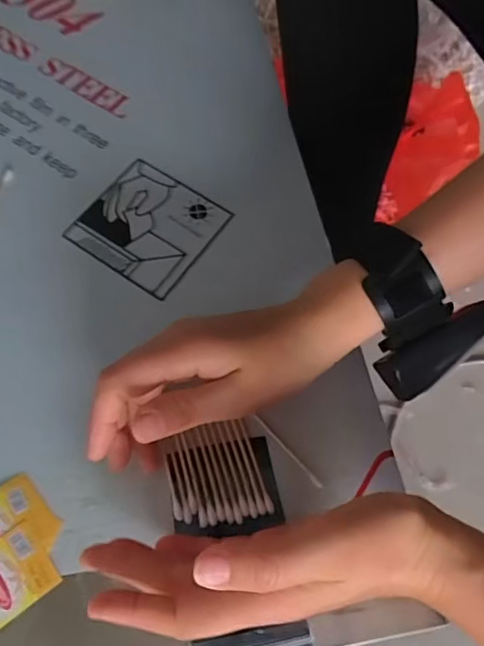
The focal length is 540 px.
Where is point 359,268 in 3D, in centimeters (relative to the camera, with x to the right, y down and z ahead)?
(6.3, -2.9, 29.3)

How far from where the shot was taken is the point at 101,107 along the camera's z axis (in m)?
0.447

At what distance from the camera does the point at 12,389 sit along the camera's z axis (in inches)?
13.34

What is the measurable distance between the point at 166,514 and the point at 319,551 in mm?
118

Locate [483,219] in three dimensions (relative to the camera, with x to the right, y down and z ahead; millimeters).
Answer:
(123, -53, 282)

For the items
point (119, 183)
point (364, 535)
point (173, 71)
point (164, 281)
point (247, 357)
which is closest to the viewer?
point (364, 535)

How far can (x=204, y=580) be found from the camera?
20.7 cm

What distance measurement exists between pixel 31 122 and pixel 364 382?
0.332 metres

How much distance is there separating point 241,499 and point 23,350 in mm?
172

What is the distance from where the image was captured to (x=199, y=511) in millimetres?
302

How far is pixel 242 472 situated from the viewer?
12.40 inches

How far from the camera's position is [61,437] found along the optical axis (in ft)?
1.065

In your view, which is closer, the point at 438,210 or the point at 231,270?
the point at 438,210

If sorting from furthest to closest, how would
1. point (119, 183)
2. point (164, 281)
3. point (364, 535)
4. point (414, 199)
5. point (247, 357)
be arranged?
point (414, 199)
point (119, 183)
point (164, 281)
point (247, 357)
point (364, 535)

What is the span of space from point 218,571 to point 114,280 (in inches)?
8.67

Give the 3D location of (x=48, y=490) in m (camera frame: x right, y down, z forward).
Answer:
(-0.112, 0.097, 0.307)

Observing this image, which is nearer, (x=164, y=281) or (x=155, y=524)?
(x=155, y=524)

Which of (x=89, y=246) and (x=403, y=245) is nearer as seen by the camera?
(x=403, y=245)

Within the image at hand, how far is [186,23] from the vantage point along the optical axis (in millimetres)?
517

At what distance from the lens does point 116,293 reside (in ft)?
1.206

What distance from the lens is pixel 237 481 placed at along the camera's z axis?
312 millimetres

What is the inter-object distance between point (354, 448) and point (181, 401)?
0.122 meters

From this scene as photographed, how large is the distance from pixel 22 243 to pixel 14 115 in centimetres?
13.1
